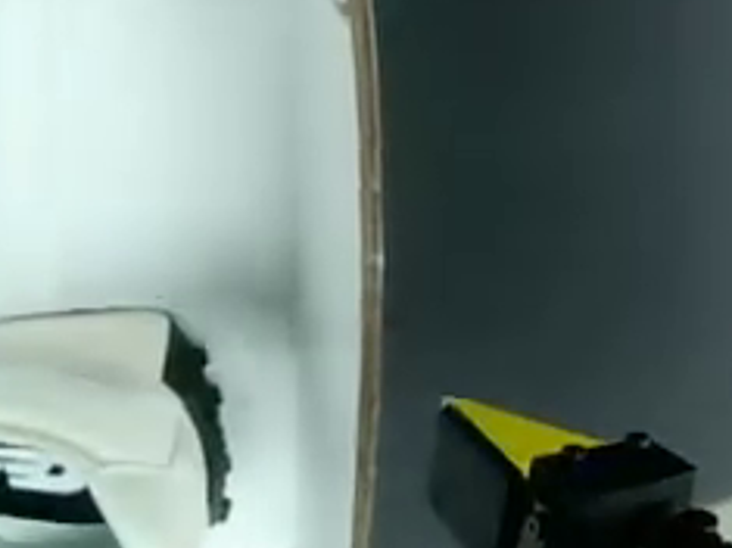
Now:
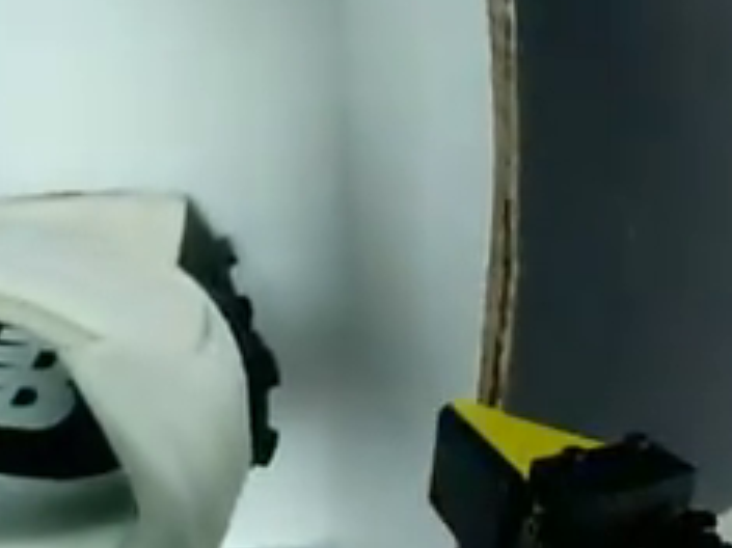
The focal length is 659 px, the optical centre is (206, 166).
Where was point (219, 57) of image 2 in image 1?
[192, 199]
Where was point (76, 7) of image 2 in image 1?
[75, 159]
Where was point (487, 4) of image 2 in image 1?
[365, 248]
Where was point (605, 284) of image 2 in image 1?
[521, 359]
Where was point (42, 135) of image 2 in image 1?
[54, 261]
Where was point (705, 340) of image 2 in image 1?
[620, 397]
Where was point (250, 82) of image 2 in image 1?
[217, 218]
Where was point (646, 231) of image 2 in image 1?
[561, 314]
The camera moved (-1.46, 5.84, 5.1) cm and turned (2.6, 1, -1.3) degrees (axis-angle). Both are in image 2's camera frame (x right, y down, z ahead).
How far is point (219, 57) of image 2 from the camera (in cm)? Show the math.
Same point in image 1: (192, 199)
Lens distortion: small
Corrected for the turn = (192, 199) rotated by (-2.6, -1, 1.3) degrees = (179, 229)
Shift in y = 229 − 57 = 172 px
Pixels from centre = 229 − 166 = 63 px
Depth = (focal length × move down − pixels from centre × move ahead) / shift = (659 × 5.84 − 63 × 5.1) / 172 = (3848.56 − 321.3) / 172 = 3527.26 / 172 = 20.5 cm
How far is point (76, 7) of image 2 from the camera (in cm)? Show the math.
Same point in image 1: (75, 159)
Lens distortion: small
Corrected for the turn = (75, 159) rotated by (-2.6, -1, 1.3) degrees = (63, 186)
Shift in y = 186 − 7 = 179 px
Pixels from centre = 186 − 166 = 20 px
Depth = (focal length × move down − pixels from centre × move ahead) / shift = (659 × 5.84 − 20 × 5.1) / 179 = (3848.56 − 102) / 179 = 3746.56 / 179 = 20.9 cm
